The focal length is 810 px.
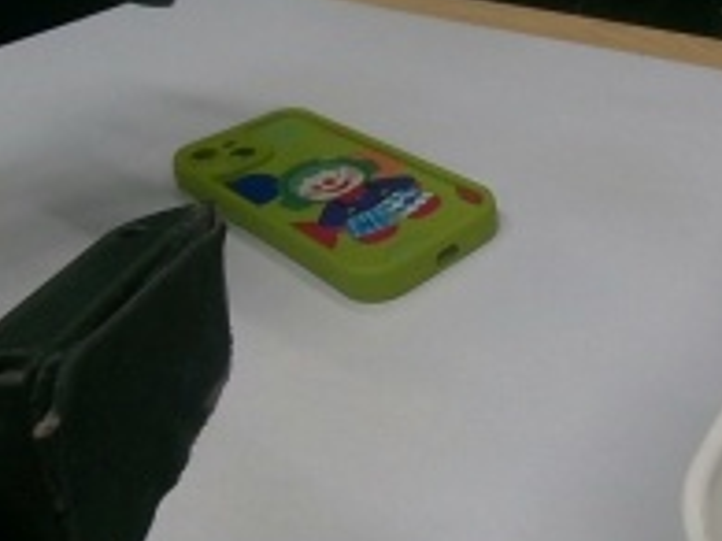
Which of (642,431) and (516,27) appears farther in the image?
(516,27)

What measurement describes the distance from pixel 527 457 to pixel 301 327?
3.86 inches

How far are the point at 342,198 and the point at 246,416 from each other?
0.113 m

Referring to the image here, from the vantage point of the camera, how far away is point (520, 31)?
55.5 cm

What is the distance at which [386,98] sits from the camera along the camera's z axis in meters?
0.443

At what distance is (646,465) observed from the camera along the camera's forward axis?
0.221 m

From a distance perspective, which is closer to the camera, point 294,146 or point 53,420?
point 53,420

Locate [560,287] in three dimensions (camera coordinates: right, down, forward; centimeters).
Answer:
(7.3, 0.6, 28.9)

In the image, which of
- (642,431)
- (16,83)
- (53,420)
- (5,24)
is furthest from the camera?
(5,24)

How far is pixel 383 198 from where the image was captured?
33.6 centimetres

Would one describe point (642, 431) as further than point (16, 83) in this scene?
No

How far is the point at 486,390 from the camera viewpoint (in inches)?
9.97

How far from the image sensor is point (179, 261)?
0.086 m

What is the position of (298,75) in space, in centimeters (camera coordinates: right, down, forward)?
(-3.6, -11.7, 48.4)

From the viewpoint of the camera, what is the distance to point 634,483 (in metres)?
0.216

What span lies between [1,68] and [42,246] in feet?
0.799

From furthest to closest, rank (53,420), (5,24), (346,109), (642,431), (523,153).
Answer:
(5,24) > (346,109) > (523,153) > (642,431) > (53,420)

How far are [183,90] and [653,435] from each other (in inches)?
13.93

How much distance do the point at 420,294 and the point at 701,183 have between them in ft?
0.452

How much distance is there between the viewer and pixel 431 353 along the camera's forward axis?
27.2 centimetres

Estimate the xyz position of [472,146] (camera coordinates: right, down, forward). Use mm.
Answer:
(55, -60, 385)

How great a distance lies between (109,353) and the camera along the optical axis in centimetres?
7.4

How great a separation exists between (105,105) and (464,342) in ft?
0.983
